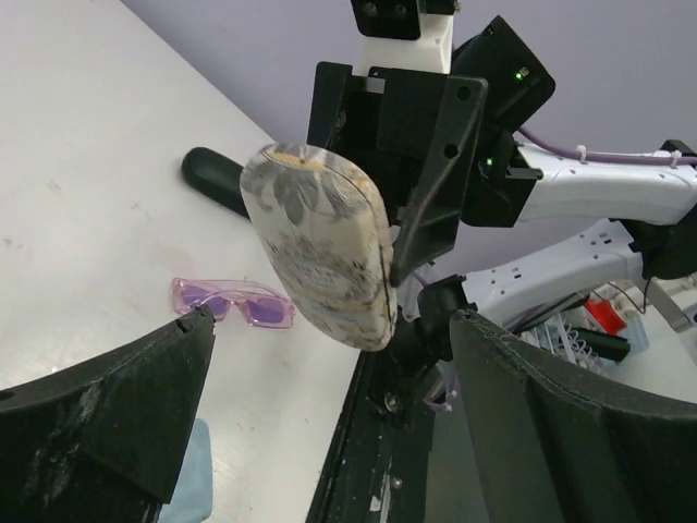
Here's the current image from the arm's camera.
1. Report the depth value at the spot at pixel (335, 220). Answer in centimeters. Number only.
17.3
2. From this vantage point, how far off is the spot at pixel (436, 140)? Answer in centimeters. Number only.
23.7
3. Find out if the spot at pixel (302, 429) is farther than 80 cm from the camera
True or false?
false
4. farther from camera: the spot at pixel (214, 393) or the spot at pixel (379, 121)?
spot at pixel (214, 393)
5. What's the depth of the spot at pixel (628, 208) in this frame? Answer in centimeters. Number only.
40.7
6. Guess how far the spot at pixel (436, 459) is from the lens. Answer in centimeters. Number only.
55.1
